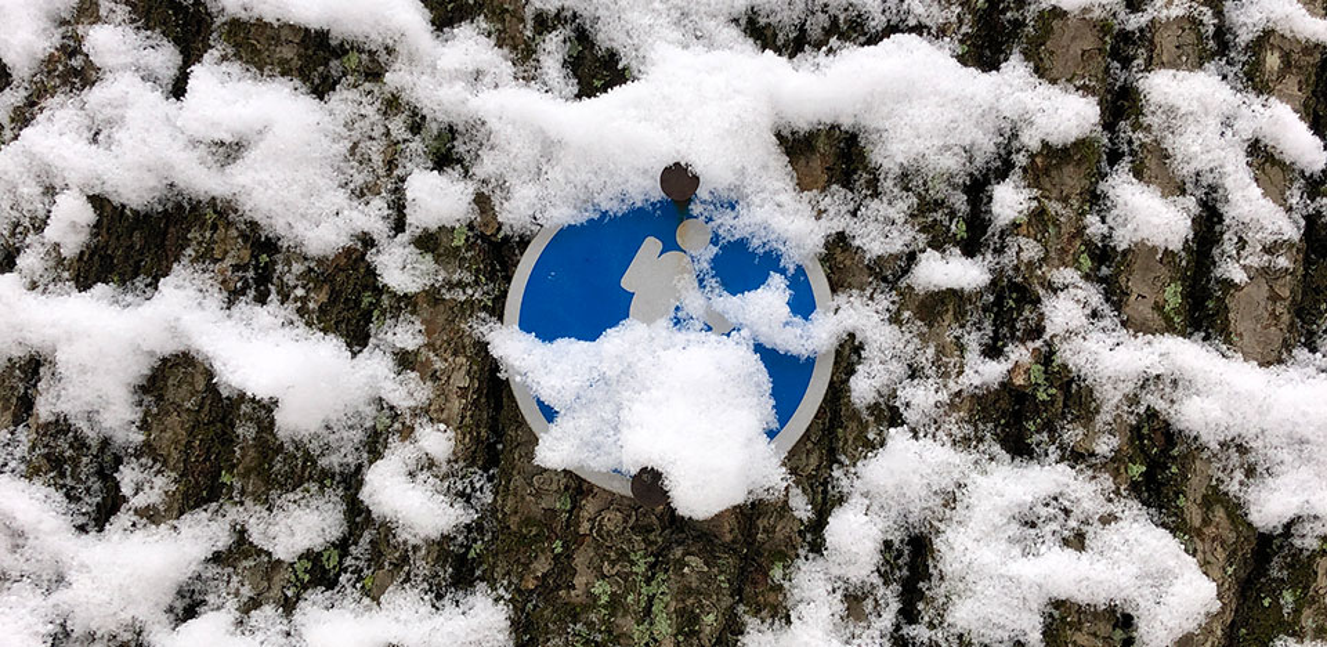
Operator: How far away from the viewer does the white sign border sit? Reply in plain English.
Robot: That's 26.9cm.
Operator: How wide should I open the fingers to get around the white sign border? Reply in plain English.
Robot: It measures about 8.6cm.
